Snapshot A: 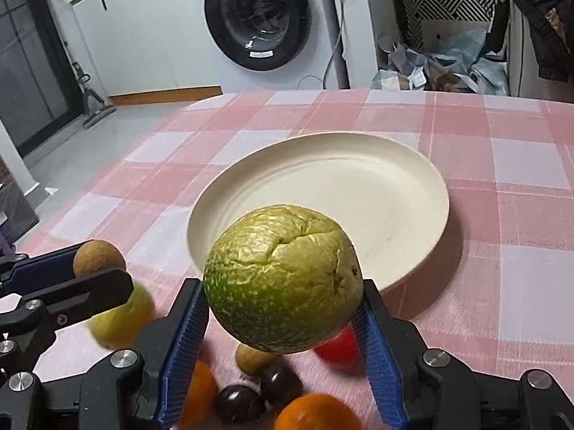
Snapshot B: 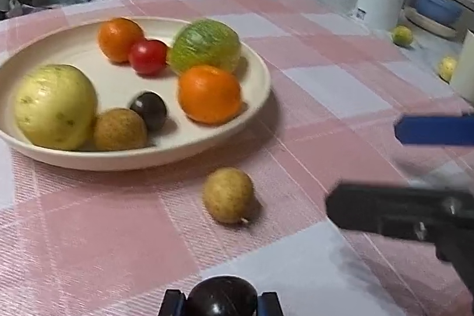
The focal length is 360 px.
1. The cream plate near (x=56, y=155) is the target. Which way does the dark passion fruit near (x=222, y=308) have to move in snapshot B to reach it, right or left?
left
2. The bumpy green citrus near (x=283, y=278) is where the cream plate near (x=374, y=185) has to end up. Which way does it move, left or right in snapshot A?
left
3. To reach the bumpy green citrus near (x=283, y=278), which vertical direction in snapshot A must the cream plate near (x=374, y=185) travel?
down
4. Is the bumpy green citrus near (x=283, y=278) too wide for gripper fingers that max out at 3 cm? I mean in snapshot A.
yes
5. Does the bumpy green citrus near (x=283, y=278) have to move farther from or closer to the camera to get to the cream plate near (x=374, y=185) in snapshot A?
farther
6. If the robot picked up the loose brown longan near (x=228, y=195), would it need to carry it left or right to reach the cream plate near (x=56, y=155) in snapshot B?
left
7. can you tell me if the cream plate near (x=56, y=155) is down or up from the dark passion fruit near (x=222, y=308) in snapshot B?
up
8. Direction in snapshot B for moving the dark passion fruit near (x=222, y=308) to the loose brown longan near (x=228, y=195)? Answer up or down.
up
